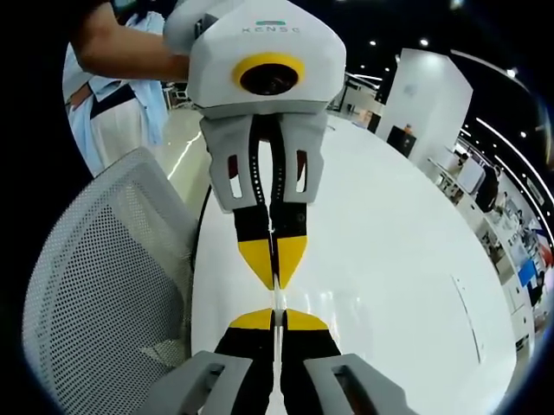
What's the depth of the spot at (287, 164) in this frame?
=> 10.6 centimeters.
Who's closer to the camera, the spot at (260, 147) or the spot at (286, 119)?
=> The spot at (286, 119).
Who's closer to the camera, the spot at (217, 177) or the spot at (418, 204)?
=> The spot at (217, 177).
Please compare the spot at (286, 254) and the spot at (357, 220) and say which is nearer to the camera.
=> The spot at (286, 254).
